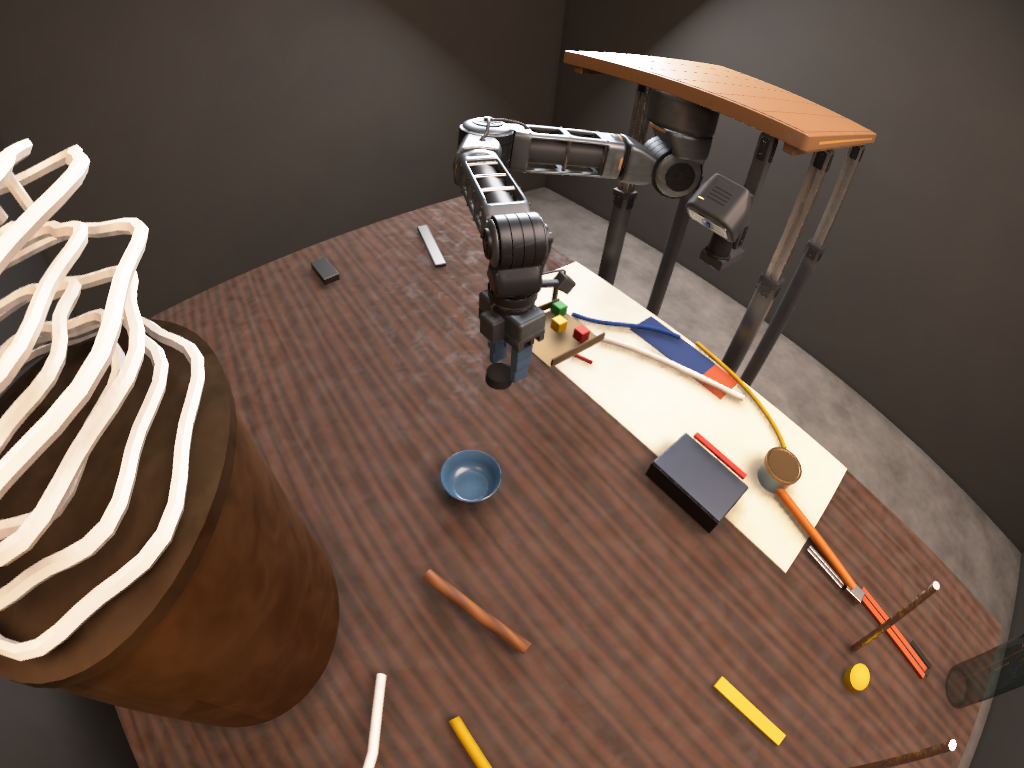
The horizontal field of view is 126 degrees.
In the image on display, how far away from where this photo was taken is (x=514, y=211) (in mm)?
584

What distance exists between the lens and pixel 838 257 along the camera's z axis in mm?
1996

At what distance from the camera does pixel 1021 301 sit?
3.955 ft

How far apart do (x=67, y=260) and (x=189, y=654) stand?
0.36 m

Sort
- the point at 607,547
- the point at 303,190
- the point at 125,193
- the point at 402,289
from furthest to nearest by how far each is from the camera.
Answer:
the point at 303,190
the point at 125,193
the point at 402,289
the point at 607,547

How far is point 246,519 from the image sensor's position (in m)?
0.40

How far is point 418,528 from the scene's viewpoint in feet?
2.64

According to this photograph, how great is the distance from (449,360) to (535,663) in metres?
0.70

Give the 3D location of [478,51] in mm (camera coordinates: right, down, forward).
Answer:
(-208, -2064, 2381)

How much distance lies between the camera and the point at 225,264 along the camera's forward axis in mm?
2243

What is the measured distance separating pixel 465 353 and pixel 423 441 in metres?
0.27

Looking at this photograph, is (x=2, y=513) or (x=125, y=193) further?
(x=125, y=193)

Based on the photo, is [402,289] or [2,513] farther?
[402,289]

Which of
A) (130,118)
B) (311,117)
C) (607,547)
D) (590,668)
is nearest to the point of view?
(590,668)

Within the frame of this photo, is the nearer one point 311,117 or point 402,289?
point 402,289

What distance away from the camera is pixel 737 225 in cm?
65.5

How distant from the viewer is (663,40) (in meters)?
2.13

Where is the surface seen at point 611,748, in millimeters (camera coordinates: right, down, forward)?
(154, 565, 557)

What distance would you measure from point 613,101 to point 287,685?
3.29 meters

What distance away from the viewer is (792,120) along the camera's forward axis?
639 millimetres

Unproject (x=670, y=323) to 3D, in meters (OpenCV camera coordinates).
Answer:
(0.873, -0.333, 2.453)

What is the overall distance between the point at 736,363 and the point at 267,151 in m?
2.39

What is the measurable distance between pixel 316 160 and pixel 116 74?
1.24m
